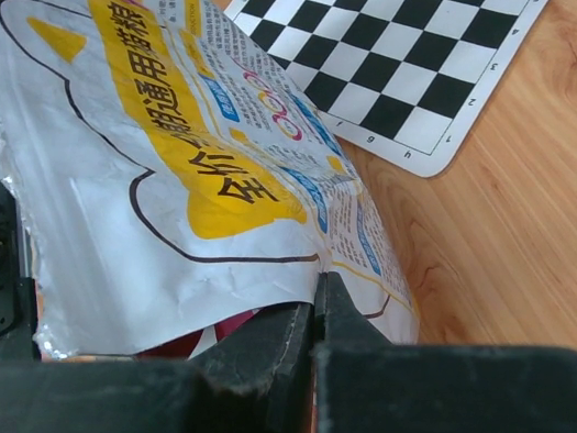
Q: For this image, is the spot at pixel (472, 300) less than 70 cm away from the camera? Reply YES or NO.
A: YES
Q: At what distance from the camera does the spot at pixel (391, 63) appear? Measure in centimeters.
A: Around 43 cm.
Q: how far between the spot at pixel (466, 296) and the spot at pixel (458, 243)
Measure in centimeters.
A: Looks like 4 cm.
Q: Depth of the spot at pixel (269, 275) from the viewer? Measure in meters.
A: Depth: 0.12 m.
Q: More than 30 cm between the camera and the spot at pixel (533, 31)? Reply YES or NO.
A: YES
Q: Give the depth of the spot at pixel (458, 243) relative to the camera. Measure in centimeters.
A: Its depth is about 34 cm.
